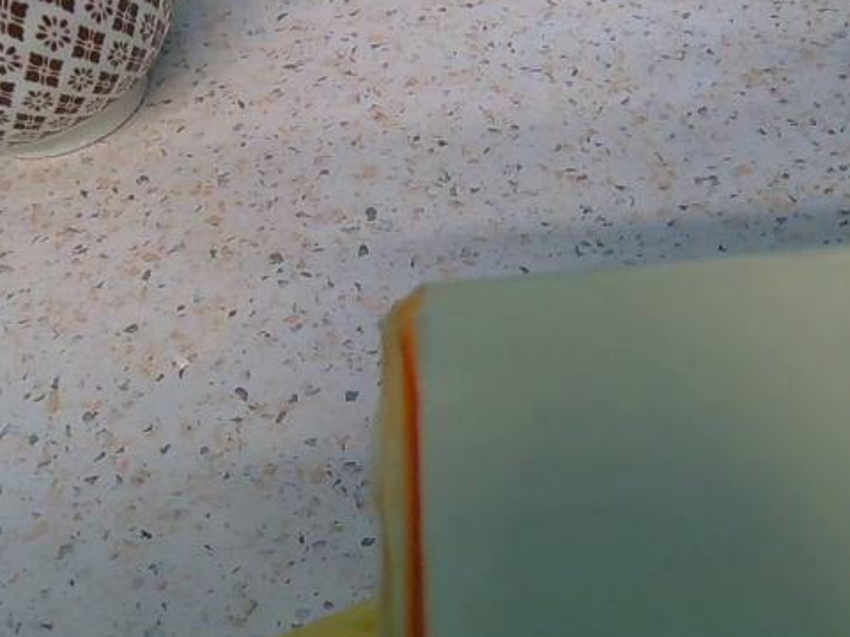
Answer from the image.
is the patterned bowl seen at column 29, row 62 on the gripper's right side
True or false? false
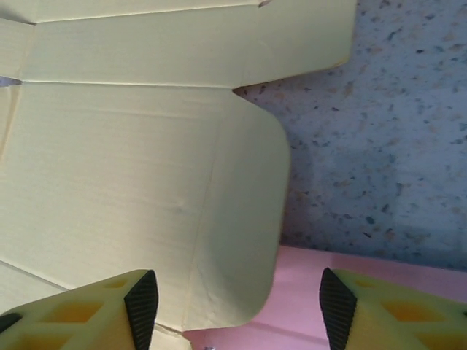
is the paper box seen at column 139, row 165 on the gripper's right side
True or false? false
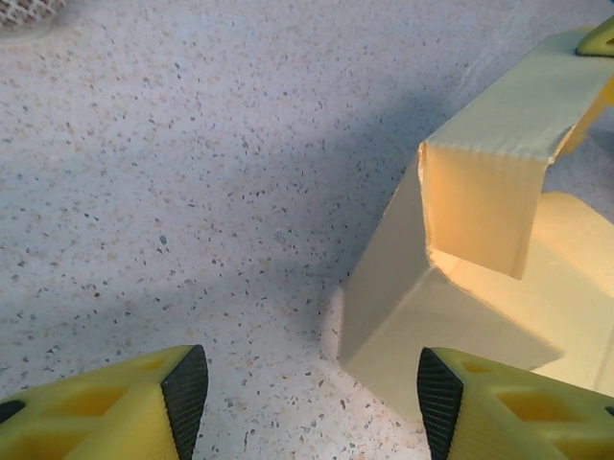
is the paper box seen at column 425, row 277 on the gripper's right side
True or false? true
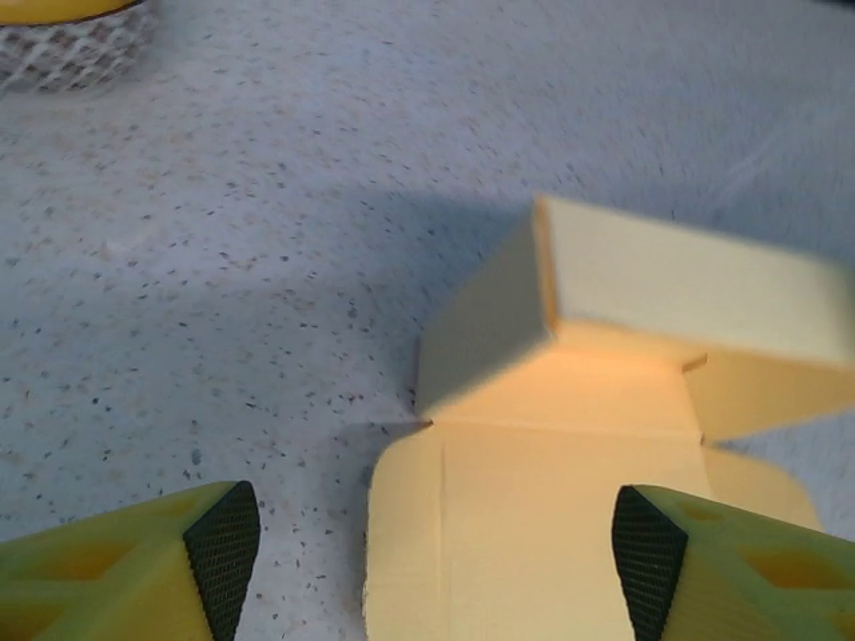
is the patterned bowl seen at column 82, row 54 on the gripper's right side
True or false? false
